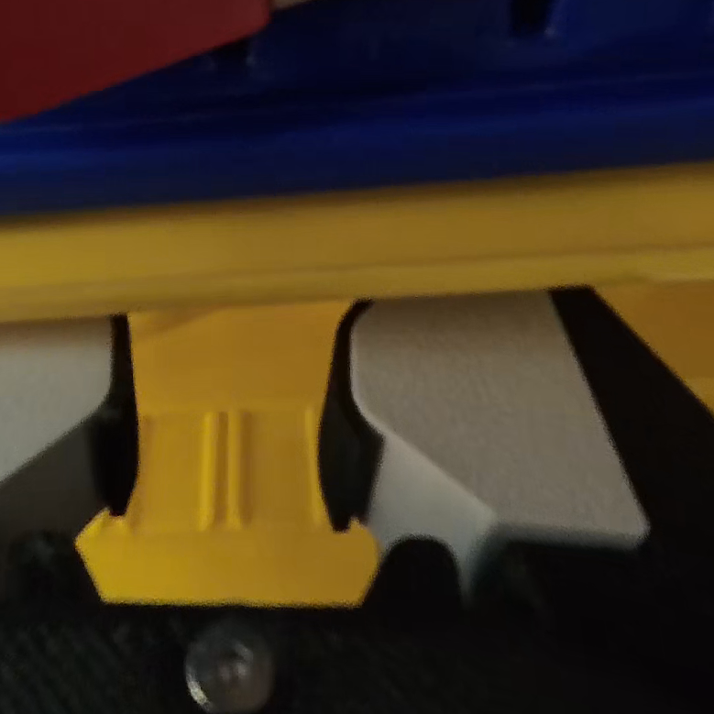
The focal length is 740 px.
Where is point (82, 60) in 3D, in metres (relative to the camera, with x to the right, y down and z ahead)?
(-0.024, -0.025, 0.057)

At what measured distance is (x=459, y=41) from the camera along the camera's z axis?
0.244 feet

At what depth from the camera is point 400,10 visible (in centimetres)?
7.1

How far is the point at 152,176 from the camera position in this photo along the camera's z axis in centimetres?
7.3

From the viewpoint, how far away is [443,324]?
0.087 m

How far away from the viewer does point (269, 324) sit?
0.189 m

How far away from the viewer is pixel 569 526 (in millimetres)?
72

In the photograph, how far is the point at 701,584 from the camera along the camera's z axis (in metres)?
0.071

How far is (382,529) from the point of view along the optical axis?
8.5 cm

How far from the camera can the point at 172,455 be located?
17.0cm
